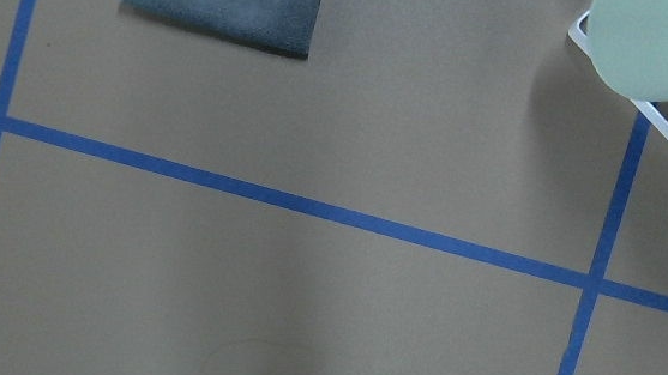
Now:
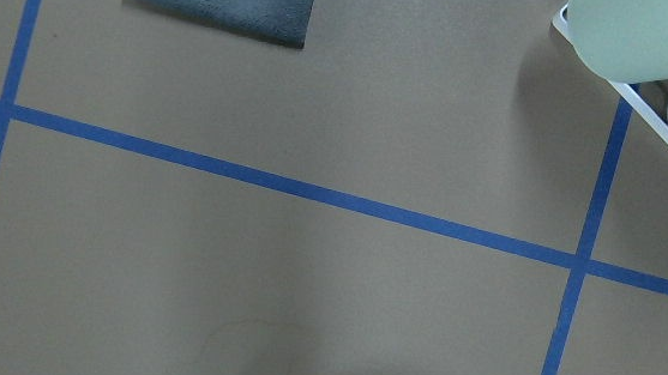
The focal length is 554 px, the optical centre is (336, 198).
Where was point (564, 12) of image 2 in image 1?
[582, 24]
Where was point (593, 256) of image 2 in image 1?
[606, 276]
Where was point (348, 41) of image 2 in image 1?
[354, 51]
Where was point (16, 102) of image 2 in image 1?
[8, 114]
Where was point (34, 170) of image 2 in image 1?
[28, 185]
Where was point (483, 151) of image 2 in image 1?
[494, 167]
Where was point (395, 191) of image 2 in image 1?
[402, 208]
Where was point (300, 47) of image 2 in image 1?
[304, 58]
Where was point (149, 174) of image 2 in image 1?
[147, 189]
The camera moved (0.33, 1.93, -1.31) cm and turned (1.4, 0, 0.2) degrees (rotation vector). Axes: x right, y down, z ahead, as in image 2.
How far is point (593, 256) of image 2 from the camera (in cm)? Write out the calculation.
Same point in image 1: (606, 276)
Lens distortion: small
With the camera's turn undone = (606, 276) rotated by (-1.4, 0, -0.2) degrees = (607, 289)
Disparity in y = 289 - 256 = 33 px
Pixels from centre = 289 - 198 = 91 px
Depth = (focal length * move down - pixels from centre * move ahead) / disparity = (554 * 1.93 - 91 * (-1.31)) / 33 = (1069.22 - (-119.21)) / 33 = 1188.43 / 33 = 36.0 cm
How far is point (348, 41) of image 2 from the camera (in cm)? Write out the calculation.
Same point in image 1: (354, 51)
Lens distortion: small
With the camera's turn undone = (354, 51) rotated by (-1.4, 0, -0.2) degrees = (353, 65)
Disparity in y = 65 - 41 = 24 px
Pixels from centre = 65 - 198 = -133 px
Depth = (focal length * move down - pixels from centre * move ahead) / disparity = (554 * 1.93 - (-133) * (-1.31)) / 24 = (1069.22 - 174.23) / 24 = 894.99 / 24 = 37.3 cm
